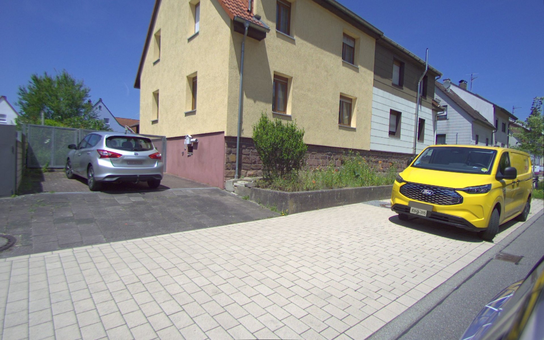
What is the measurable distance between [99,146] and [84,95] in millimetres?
24984

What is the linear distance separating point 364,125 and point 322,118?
3281 millimetres

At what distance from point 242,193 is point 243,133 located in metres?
1.98

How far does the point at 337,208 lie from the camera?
786cm

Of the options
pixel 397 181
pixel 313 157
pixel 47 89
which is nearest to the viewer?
pixel 397 181

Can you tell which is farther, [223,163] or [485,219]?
[223,163]

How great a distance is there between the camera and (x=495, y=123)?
31681 millimetres

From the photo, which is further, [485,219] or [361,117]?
[361,117]

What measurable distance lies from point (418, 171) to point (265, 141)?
3.85 metres

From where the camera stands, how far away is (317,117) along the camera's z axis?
38.5ft

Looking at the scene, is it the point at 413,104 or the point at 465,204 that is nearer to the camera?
the point at 465,204

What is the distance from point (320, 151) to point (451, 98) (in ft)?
75.8

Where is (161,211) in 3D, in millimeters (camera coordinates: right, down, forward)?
(-2376, 951, 6225)

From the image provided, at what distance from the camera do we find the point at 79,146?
8725 millimetres

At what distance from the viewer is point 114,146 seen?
7.51m

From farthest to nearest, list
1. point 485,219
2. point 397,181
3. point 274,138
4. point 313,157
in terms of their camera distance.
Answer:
point 313,157, point 274,138, point 397,181, point 485,219

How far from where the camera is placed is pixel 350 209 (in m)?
8.00

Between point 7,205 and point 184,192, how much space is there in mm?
3764

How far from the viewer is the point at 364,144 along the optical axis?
14104mm

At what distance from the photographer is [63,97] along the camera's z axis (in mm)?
23377

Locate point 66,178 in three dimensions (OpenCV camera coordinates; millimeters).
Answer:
(-6536, 365, 9109)

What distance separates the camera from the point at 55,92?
2313 centimetres

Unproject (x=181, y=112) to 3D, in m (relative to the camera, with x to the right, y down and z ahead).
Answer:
(-3.56, -2.13, 11.53)
